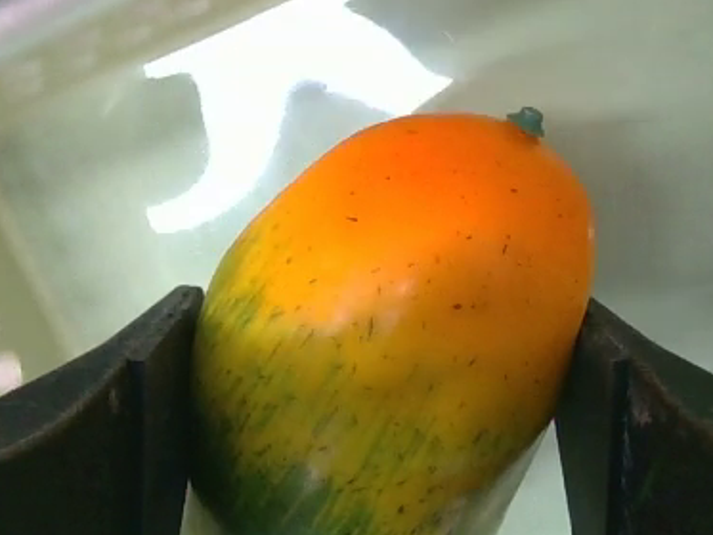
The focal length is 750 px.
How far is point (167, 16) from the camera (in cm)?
14.2
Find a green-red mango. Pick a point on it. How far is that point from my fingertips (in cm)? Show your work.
Where the fingertips would meet: pixel (379, 303), depth: about 15.0 cm
Green-red mango: pixel (392, 367), depth: about 10.3 cm
Forward = object depth - fingertip depth = 10.3 - 15.0 = -4.7 cm
Right of the fingertips: about 0.2 cm
Down from the fingertips: about 0.4 cm
Straight-line distance = sqrt(forward^2 + right^2 + down^2) = sqrt((-4.7)^2 + 0.2^2 + 0.4^2) = 4.7 cm
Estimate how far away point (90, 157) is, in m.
0.181
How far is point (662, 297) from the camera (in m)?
0.155
